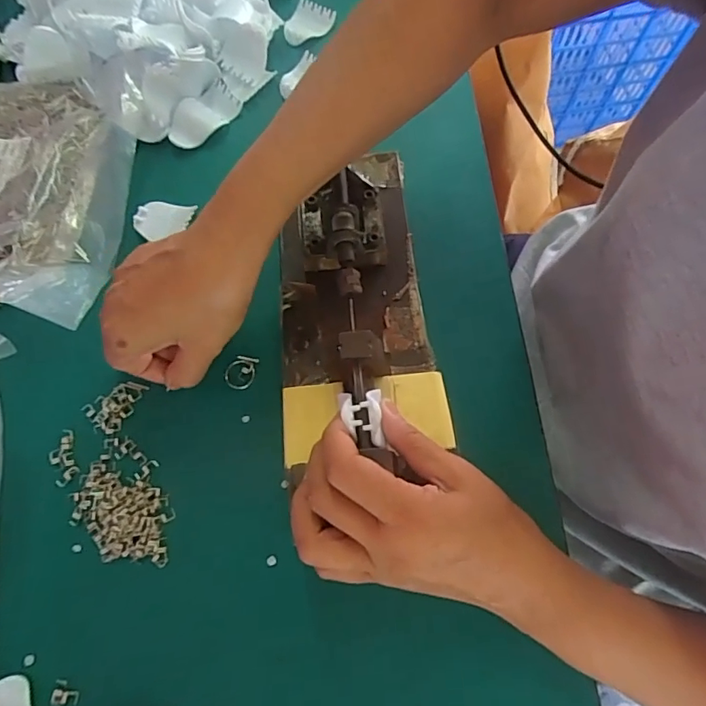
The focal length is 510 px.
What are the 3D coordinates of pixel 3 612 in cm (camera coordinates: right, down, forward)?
(-21.0, 15.5, 31.4)

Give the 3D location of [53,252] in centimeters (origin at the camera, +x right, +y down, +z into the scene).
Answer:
(-22.6, -7.7, 38.0)

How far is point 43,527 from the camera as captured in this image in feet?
1.074

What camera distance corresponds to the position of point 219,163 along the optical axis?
41.3 centimetres

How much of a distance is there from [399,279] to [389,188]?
0.079 meters

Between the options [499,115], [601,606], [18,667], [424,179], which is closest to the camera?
[601,606]

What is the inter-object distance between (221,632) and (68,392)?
18.6cm

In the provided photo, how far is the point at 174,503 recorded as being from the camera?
0.330 metres

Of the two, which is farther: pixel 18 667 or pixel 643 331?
pixel 18 667

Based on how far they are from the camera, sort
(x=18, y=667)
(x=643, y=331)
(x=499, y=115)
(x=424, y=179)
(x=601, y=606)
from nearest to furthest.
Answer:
(x=643, y=331)
(x=601, y=606)
(x=18, y=667)
(x=424, y=179)
(x=499, y=115)

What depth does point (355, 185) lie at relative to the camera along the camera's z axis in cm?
35.9

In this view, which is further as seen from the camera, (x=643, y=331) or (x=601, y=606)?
(x=601, y=606)

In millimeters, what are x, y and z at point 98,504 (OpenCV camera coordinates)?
(-161, 95, 327)

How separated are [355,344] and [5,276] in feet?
0.876

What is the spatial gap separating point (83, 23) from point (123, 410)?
1.030 ft

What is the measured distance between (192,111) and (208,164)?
50 mm

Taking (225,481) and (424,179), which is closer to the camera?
(225,481)

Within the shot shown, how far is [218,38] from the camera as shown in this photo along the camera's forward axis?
41.1cm

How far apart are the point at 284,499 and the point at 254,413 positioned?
0.060 m

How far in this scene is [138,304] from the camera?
0.281 meters

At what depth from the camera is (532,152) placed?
85.8cm

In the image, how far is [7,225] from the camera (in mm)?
386

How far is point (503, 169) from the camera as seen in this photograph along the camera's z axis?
2.469 feet
